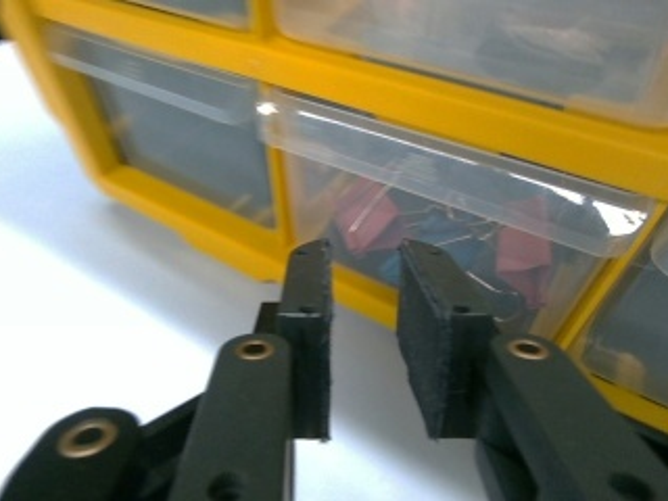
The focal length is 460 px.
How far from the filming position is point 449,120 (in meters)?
0.123

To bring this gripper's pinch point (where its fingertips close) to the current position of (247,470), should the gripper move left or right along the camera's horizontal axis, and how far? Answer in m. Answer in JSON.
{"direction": "left", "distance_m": 0.016}

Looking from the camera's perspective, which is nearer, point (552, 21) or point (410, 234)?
point (552, 21)

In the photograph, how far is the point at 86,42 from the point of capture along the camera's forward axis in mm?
188

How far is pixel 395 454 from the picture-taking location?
0.172 m

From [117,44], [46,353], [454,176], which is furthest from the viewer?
[46,353]

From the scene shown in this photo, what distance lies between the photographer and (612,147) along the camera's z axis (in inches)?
4.19

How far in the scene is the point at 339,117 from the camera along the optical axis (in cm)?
14.3

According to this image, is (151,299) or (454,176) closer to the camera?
(454,176)

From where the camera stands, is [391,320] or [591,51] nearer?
[591,51]

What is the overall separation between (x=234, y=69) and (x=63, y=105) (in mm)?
121

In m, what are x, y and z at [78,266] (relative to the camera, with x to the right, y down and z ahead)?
(-0.137, 0.008, 0.240)

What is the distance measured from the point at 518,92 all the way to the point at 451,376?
77mm

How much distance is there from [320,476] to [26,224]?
0.224 meters

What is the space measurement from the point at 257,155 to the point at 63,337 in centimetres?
12.7

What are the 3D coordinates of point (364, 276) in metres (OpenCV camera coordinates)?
(0.013, 0.011, 0.198)

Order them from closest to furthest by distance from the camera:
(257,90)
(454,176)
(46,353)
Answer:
(454,176), (257,90), (46,353)

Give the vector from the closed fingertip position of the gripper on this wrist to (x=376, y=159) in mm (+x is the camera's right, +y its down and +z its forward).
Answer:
(6, -35, 29)

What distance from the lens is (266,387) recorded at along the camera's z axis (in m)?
0.062

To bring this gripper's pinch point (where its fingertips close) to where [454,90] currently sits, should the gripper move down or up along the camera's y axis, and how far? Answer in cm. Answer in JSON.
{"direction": "up", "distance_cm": 4.9}

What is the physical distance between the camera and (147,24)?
0.526 feet

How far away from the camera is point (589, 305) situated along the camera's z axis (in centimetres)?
14.1

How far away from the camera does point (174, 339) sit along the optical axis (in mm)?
208

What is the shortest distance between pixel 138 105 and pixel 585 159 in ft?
0.621

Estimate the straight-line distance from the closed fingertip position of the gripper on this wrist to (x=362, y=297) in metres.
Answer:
0.085

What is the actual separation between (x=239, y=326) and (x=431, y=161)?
123 mm

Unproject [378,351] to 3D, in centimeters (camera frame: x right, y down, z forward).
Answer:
(2.0, 4.5, 20.1)
